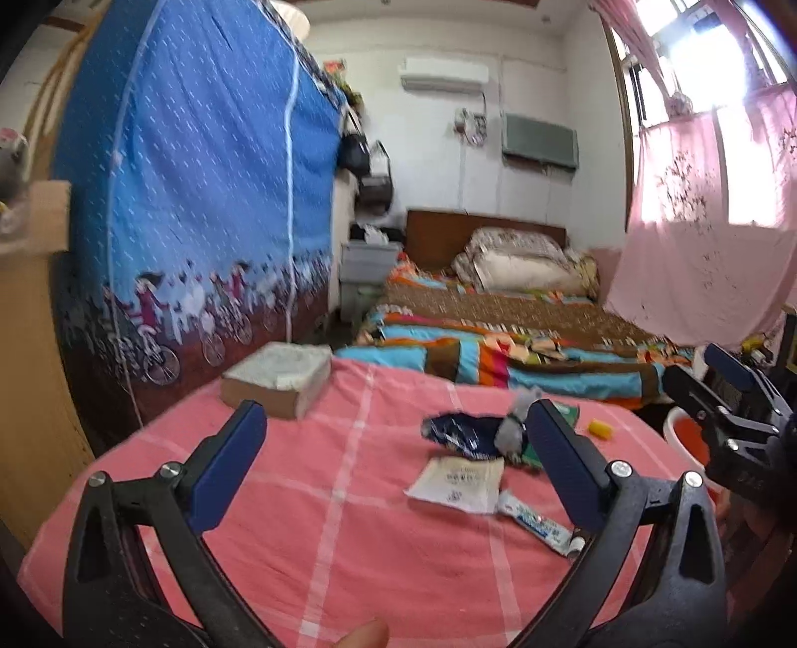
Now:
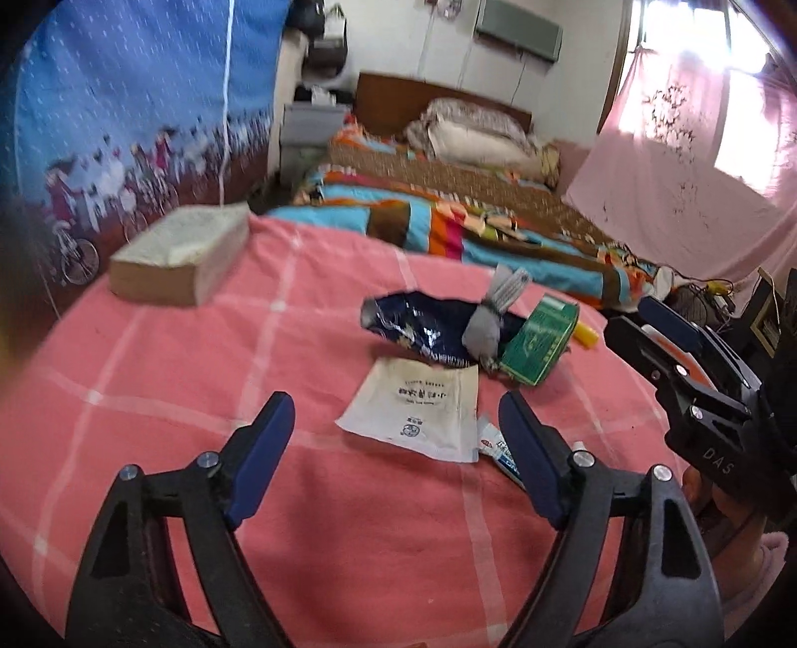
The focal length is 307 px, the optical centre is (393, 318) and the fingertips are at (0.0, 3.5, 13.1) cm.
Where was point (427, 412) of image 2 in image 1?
[465, 487]
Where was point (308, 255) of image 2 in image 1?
[380, 389]
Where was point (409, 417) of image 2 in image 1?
[453, 491]
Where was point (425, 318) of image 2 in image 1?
[466, 430]
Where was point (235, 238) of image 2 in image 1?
[322, 373]
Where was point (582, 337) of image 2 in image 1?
[599, 432]
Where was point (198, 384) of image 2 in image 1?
[302, 467]
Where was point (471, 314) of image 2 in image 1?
[499, 424]
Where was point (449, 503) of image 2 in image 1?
[479, 544]
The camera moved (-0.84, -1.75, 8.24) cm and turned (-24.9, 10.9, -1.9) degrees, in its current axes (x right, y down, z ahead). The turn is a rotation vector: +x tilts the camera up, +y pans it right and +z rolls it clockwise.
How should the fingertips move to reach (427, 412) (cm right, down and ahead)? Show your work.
Same point in image 1: (465, 487)
Lens distortion: too large to triangulate
Depth ≈ 14.6 cm
Right of the camera ≈ 1.7 cm
Down from the camera ≈ 4.6 cm
Offset = (right, down, depth) − fingertips = (1.7, 4.6, 14.6) − (0.0, 3.5, 13.1) = (1.7, 1.1, 1.5) cm
Between the fingers? maybe
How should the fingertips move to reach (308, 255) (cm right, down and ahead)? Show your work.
Same point in image 1: (380, 389)
Lens distortion: too large to triangulate
Depth ≈ 26.1 cm
Right of the camera ≈ -7.5 cm
Down from the camera ≈ -5.5 cm
Offset = (right, down, depth) − fingertips = (-7.5, -5.5, 26.1) − (0.0, 3.5, 13.1) = (-7.5, -9.0, 13.0) cm
Between the fingers? no
